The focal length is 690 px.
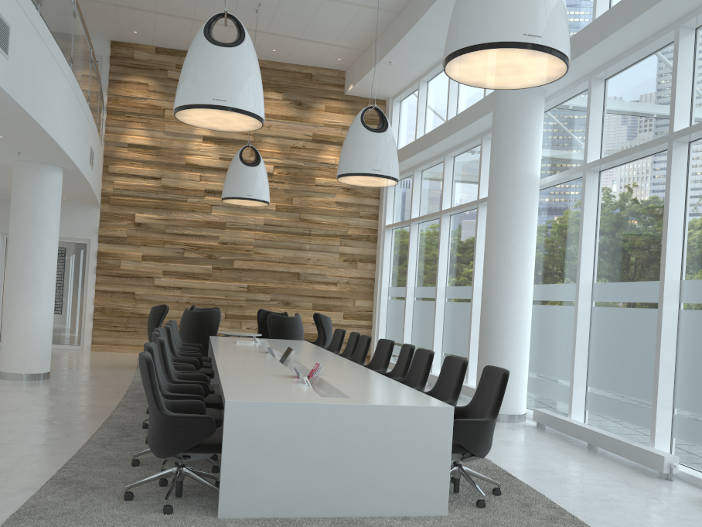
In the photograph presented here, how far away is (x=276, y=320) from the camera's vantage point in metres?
11.3

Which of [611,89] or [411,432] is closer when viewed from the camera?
[411,432]

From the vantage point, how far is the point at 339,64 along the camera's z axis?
15645 mm

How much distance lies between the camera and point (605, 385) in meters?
7.59

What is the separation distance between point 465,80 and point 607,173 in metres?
3.53

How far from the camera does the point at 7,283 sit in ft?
32.2

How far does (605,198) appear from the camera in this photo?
7.95m

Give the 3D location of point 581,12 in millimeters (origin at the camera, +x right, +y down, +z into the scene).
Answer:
(2947, -3190, 8886)

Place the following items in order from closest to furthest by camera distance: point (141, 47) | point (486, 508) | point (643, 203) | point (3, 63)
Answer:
1. point (486, 508)
2. point (3, 63)
3. point (643, 203)
4. point (141, 47)

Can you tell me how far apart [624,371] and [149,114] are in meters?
11.6

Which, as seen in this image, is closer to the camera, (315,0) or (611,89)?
(611,89)

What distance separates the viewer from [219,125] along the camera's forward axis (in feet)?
23.1

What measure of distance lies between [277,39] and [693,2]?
9633 millimetres

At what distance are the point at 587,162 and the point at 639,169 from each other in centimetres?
85

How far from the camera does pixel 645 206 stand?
23.6ft

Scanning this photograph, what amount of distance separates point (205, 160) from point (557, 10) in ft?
38.4

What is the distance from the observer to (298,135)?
1577 cm

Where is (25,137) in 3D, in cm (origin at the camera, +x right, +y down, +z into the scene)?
(-386, -149, 827)

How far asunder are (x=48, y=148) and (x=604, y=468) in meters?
7.50

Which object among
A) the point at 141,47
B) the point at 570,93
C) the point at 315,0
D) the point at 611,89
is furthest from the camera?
the point at 141,47

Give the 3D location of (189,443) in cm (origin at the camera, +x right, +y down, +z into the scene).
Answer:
(-102, 114, 429)

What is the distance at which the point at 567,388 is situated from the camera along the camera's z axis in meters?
8.41

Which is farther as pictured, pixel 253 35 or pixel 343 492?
pixel 253 35
